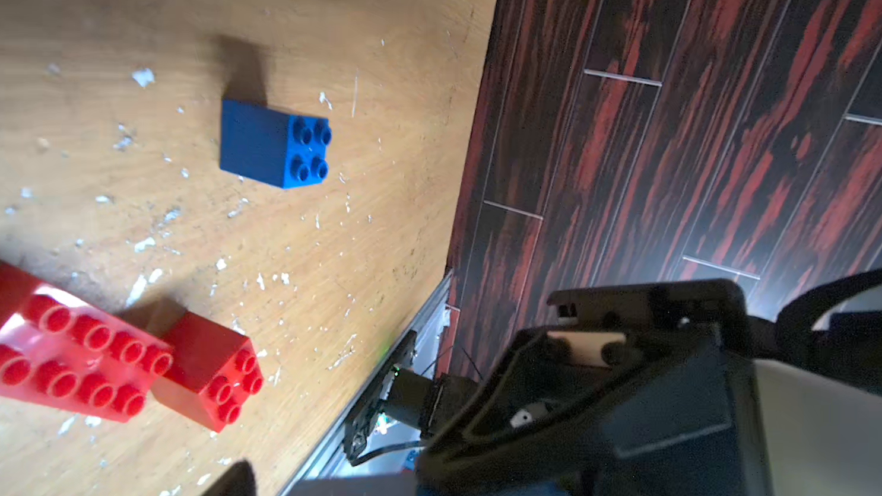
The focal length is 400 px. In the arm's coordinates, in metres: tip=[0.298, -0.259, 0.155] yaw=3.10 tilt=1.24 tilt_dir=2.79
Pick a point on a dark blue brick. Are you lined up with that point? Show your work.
Dark blue brick: at (275, 145)
Spot straight below the gripper: (55, 328)
Error right in the picture ≈ 0.101 m
Error up in the picture ≈ 0.009 m
Picture right, in the arm's axes = (cos(yaw), sin(yaw)) = (cos(3.10), sin(3.10)) = (-0.999, 0.042)
Picture up, in the arm's axes = (-sin(yaw), cos(yaw)) = (-0.042, -0.999)
Move = error right * picture right + error up * picture up = 0.101 * (-0.999, 0.042) + 0.009 * (-0.042, -0.999) = (-0.101, -0.005) m
Target = tip + move = (0.298, -0.259) + (-0.101, -0.005) = (0.197, -0.264) m
Length of the move = sqrt((-0.101)^2 + (-0.005)^2) = 0.101 m
Lined up (within 0.02 m)? 0.101 >= 0.02, so no
